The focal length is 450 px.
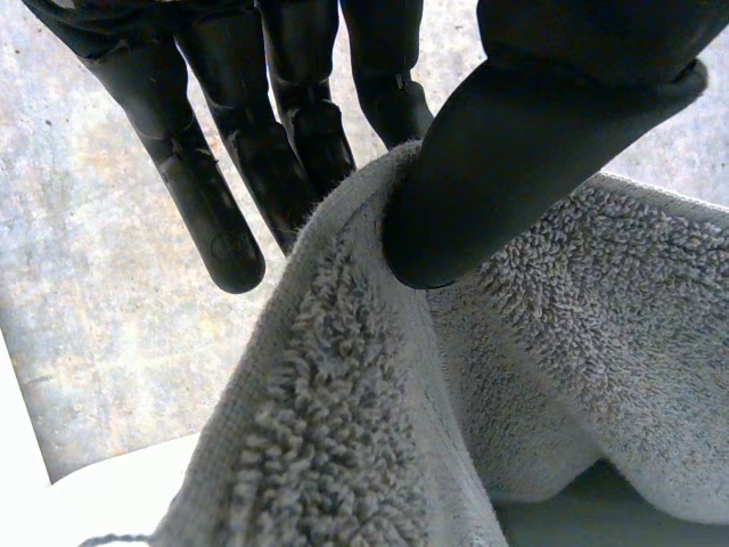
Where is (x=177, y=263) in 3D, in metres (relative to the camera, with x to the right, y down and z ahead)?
(-0.270, -0.019, 0.639)

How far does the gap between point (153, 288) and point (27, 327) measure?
0.170m

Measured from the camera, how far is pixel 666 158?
80.1 centimetres

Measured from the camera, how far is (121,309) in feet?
2.060

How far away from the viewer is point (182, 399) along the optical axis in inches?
25.74

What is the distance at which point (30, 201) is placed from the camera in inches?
23.40

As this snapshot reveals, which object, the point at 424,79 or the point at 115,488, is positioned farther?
the point at 424,79

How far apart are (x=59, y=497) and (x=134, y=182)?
41.7cm

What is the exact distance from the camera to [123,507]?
488 mm

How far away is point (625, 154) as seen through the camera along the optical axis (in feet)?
2.558

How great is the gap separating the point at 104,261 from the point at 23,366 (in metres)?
0.179

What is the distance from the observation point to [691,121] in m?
0.806

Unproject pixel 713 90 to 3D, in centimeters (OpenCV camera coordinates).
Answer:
(63.4, -34.1, 80.8)

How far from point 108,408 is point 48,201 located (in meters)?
0.299

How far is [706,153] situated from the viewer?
2.682ft

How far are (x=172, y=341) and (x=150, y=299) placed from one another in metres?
0.068

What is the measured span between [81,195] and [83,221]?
3.6 centimetres

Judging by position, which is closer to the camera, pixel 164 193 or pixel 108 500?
pixel 108 500

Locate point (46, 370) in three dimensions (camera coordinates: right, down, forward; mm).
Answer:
(-442, 130, 614)

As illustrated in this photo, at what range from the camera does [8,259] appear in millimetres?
594
